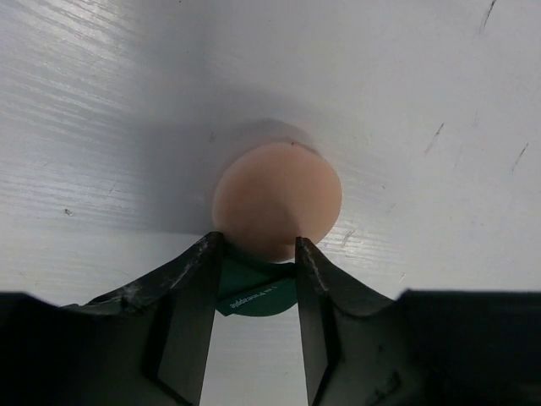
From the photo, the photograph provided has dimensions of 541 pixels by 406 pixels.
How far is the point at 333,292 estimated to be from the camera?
83 mm

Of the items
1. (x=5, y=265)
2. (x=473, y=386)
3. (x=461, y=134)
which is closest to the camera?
(x=473, y=386)

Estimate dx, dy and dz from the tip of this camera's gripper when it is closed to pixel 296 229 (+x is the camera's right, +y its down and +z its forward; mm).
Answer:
(18, -6, 1)

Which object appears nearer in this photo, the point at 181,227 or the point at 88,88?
the point at 88,88

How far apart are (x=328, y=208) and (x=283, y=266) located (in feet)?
0.11

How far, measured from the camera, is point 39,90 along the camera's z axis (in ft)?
0.37

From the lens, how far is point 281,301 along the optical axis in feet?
0.53

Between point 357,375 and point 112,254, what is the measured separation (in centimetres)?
12.5

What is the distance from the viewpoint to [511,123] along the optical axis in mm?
175

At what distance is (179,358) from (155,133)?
0.271 ft

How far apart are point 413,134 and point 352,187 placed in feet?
0.13

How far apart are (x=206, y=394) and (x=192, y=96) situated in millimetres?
181

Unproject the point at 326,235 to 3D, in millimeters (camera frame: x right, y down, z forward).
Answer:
(29, 15, 174)

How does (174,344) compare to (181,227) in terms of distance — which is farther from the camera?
(181,227)

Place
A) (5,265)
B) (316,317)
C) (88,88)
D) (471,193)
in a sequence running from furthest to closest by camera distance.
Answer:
(471,193) > (5,265) > (88,88) > (316,317)

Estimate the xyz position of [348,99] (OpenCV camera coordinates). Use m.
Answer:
(0.034, -0.046, 0.143)

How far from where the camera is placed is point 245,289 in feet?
0.50

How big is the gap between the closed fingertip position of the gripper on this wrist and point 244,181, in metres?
0.03

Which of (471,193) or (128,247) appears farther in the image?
(471,193)

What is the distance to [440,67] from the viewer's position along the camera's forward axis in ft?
0.49

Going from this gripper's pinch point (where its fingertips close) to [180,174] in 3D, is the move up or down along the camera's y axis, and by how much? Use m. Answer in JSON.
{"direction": "up", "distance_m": 0.030}

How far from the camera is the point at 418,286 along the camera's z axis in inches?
8.50

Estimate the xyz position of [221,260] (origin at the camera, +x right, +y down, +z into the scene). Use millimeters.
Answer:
(-22, 25, 149)

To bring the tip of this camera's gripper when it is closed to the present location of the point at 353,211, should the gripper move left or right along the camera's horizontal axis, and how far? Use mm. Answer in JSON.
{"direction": "right", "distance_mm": 49}

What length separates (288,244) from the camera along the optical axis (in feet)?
0.50

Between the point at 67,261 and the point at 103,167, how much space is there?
4.7cm

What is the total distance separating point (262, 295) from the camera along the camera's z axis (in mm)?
156
